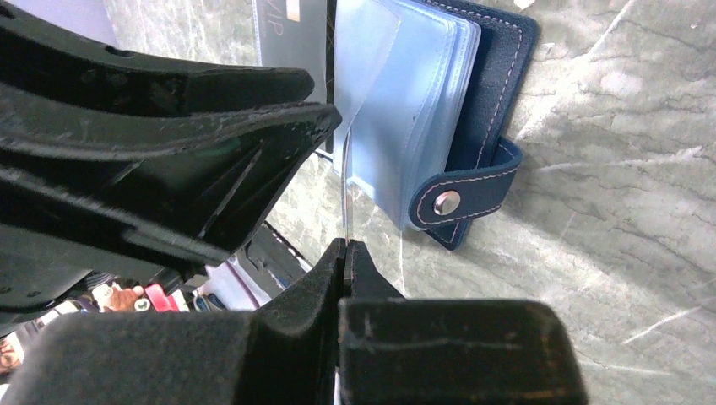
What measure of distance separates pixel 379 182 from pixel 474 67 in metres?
0.071

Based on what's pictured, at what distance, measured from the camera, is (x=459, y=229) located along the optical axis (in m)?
0.166

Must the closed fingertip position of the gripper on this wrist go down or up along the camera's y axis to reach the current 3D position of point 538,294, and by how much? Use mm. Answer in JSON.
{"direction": "down", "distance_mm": 21}

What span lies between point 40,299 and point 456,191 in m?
0.154

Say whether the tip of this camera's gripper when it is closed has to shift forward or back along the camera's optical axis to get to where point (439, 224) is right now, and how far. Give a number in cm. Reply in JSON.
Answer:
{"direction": "back", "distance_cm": 2.4}

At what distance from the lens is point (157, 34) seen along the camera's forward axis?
0.395m

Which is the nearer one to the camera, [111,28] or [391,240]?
[391,240]

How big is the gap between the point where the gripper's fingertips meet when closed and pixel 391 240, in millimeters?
73

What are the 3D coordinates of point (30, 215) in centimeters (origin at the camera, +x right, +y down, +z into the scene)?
(-9.7, 0.4, 10.5)

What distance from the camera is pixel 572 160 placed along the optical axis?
122 millimetres

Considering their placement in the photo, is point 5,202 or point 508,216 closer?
point 5,202

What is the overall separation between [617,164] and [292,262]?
0.293 m

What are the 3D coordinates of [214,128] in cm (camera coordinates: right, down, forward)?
(-5.1, -2.5, 12.4)

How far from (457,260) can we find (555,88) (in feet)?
0.310

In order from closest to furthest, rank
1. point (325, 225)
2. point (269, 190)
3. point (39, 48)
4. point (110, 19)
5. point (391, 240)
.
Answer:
point (39, 48)
point (269, 190)
point (391, 240)
point (325, 225)
point (110, 19)

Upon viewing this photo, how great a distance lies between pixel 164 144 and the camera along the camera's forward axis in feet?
0.362

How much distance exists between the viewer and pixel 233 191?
146mm

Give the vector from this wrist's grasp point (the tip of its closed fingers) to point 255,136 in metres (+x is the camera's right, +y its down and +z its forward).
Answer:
(-0.036, -0.043, -0.011)

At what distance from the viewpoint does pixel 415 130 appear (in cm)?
14.7

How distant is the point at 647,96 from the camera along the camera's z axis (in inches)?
3.96

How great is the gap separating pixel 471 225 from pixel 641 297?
6.7cm

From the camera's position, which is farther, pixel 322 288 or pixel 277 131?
pixel 277 131

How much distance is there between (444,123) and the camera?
0.138m

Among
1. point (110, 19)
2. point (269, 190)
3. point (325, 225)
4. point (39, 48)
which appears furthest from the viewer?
point (110, 19)

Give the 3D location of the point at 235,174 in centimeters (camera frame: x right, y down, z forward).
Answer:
(-5.1, -1.0, 14.4)

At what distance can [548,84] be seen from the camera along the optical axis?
4.68 inches

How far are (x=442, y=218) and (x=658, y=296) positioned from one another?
7.5cm
